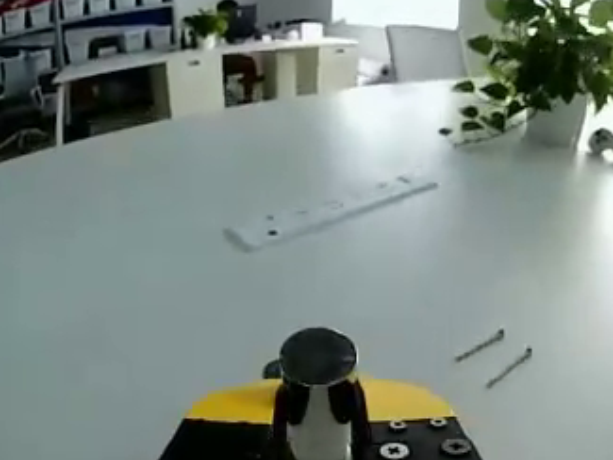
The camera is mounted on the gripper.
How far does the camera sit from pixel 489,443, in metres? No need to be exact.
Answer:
Close to 0.21 metres.
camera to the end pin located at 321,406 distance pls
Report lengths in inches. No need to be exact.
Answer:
The end pin located at 321,406 sits about 4 inches away.
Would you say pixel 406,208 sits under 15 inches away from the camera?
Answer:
no
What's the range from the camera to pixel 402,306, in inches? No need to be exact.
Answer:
Approximately 13 inches.
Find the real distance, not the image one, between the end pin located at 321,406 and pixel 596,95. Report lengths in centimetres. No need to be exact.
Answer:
77 centimetres or so.
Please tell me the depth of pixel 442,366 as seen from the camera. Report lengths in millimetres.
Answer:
Roughly 275 millimetres from the viewpoint.
